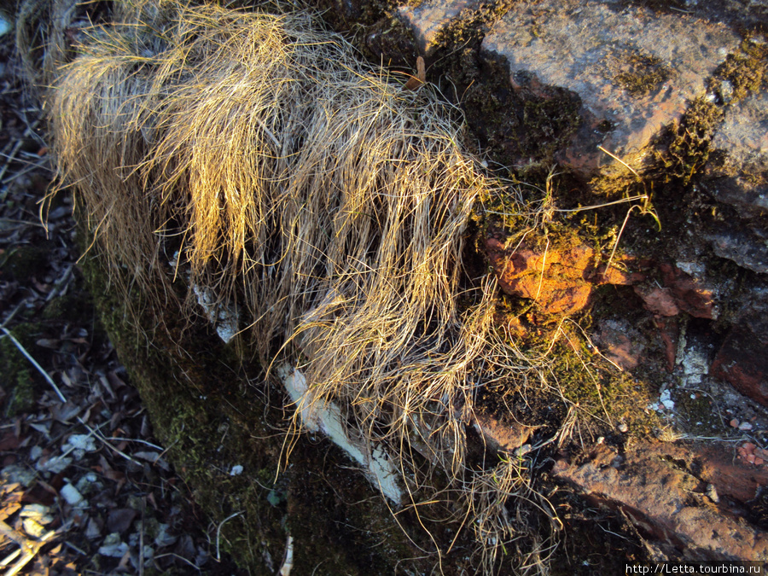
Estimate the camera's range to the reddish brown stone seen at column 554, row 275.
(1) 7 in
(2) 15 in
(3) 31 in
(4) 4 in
2
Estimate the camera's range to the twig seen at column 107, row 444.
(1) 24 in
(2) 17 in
1
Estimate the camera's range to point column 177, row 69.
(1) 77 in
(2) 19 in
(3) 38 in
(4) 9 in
2
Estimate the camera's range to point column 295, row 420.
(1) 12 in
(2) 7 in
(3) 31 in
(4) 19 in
4
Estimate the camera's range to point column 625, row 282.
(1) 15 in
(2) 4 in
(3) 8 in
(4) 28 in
1
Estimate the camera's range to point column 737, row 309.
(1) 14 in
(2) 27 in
1
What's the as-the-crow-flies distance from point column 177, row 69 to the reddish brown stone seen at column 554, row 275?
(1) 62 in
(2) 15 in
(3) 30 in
2
